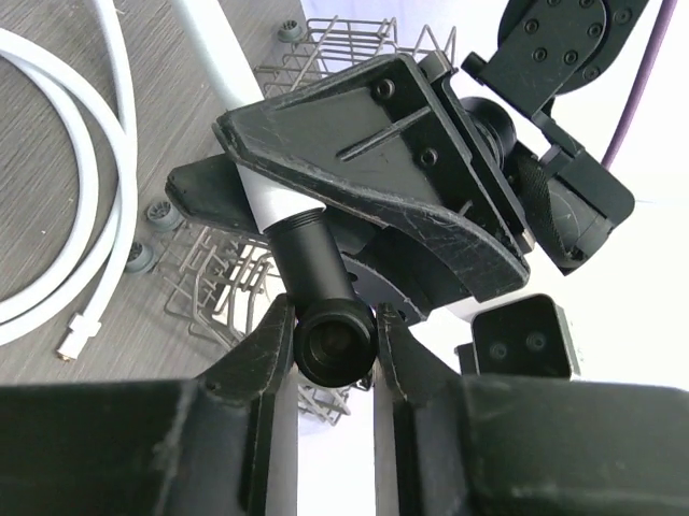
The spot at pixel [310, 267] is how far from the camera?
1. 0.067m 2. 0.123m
2
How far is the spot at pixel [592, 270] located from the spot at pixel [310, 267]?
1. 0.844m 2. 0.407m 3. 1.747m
1
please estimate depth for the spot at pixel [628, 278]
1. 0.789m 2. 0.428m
1
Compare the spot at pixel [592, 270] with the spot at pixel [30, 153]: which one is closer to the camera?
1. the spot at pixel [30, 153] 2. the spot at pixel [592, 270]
1
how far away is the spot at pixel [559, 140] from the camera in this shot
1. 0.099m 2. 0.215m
2
